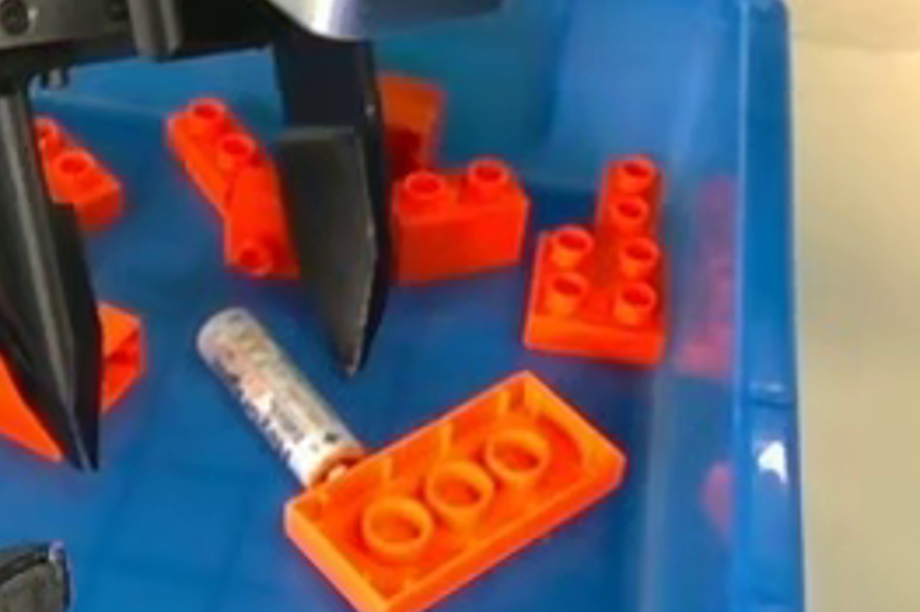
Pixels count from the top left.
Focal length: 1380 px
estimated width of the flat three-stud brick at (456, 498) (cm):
3.0
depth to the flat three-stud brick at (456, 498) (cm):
25.5
